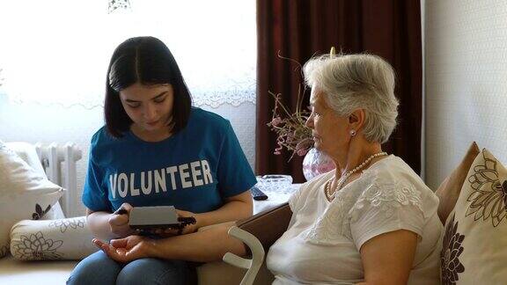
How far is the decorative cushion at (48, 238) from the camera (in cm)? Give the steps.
Opposite edges: (9, 242), (92, 237)
Real size ≈ 27.8 cm
Size in pixels = √((92 - 9)² + (242 - 237)²) = 83 px
Focal length ≈ 630 px
Distance = focal length × real size / size in pixels = 630 × 27.8 / 83 = 211.0 cm
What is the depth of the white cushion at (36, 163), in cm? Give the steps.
Opposite edges: (18, 141), (55, 219)
Real size ≈ 34.0 cm
Size in pixels = √((55 - 18)² + (219 - 141)²) = 86 px
Distance = focal length × real size / size in pixels = 630 × 34.0 / 86 = 249.1 cm
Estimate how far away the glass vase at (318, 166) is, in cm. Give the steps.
Opposite edges: (303, 175), (333, 162)
Real size ≈ 11.6 cm
Size in pixels = √((333 - 303)² + (175 - 162)²) = 33 px
Distance = focal length × real size / size in pixels = 630 × 11.6 / 33 = 221.5 cm
